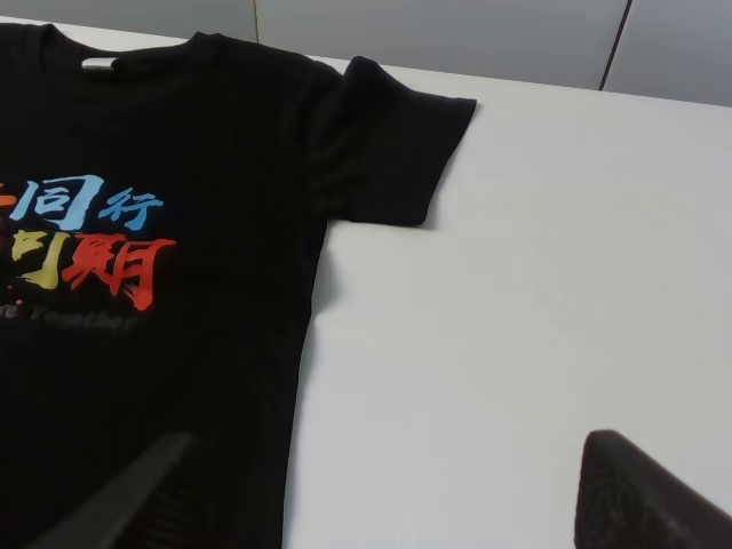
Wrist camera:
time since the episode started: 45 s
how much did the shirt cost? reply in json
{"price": null, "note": "can't tell the price from a photo"}

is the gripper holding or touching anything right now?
no, the gripper doesn't seem to be holding anything.

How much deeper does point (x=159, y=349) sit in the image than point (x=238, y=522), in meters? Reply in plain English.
0.065 m farther.

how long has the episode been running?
it's been running for 45 seconds.

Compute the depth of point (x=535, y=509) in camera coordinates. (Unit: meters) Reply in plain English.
It's about 0.381 m away.

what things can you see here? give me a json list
["black t-shirt with colorful lettering", "white table", "gripper fingers", "grey panels"]

